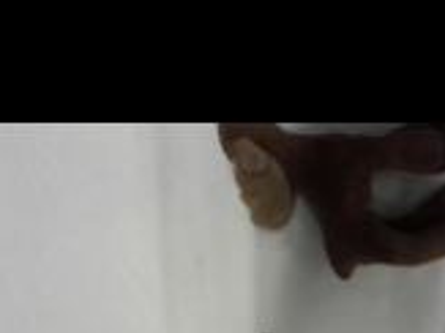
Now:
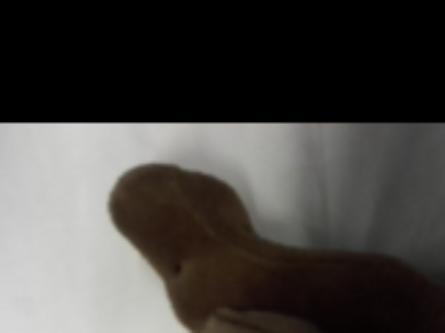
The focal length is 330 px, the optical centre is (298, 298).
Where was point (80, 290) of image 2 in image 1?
[162, 191]
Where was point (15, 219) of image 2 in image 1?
[124, 159]
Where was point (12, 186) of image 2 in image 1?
[120, 142]
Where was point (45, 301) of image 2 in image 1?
[146, 201]
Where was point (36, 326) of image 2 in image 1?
[144, 215]
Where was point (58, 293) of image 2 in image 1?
[151, 195]
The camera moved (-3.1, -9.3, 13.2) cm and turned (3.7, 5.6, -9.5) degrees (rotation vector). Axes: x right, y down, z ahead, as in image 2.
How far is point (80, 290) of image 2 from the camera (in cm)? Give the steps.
Same point in image 1: (162, 191)
Lens distortion: small
Corrected for the turn = (162, 191) rotated by (-3.7, -5.6, 9.5) degrees = (145, 186)
Shift in y = 186 - 290 = -104 px
Pixels from centre = 186 - 298 = -112 px
Depth = (focal length * move down - pixels from centre * move ahead) / shift = (330 * (-9.3) - (-112) * 13.2) / (-104) = (-3069 - (-1478.4)) / (-104) = -1590.6 / (-104) = 15.3 cm
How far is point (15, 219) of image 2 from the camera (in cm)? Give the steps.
Same point in image 1: (124, 159)
Lens distortion: small
Corrected for the turn = (124, 159) rotated by (-3.7, -5.6, 9.5) degrees = (111, 147)
Shift in x = 111 - 15 = 96 px
Pixels from centre = 111 - 298 = -187 px
Depth = (focal length * move right - pixels from centre * move ahead) / shift = (330 * (-3.1) - (-187) * 13.2) / 96 = (-1023 - (-2468.4)) / 96 = 1445.4 / 96 = 15.1 cm
